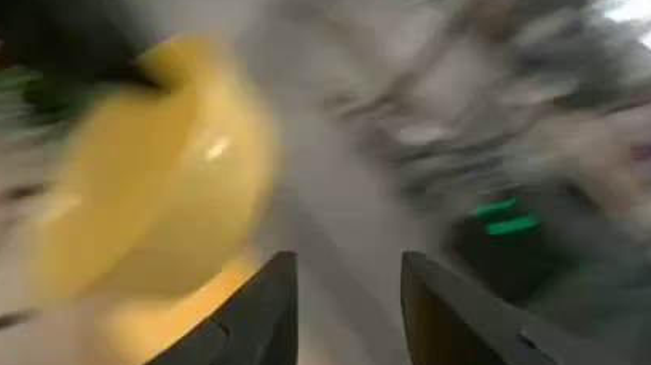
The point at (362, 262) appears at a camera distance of 104 inches.
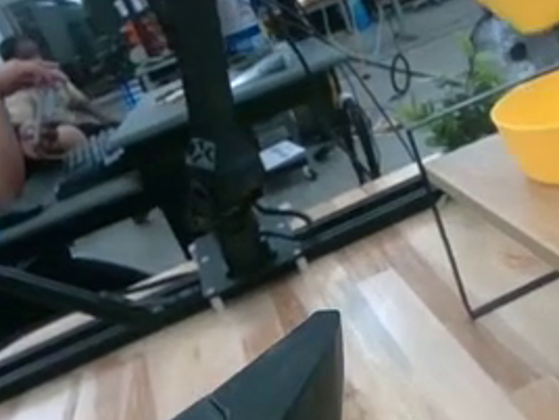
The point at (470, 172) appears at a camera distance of 19 inches.
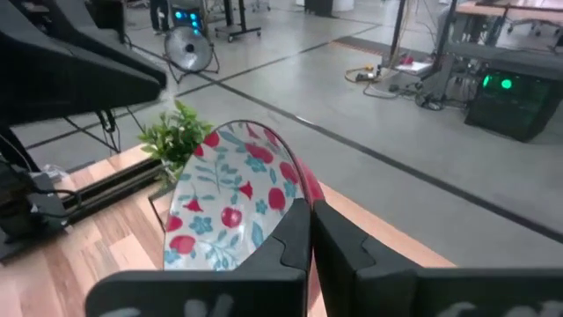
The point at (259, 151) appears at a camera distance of 7 inches.
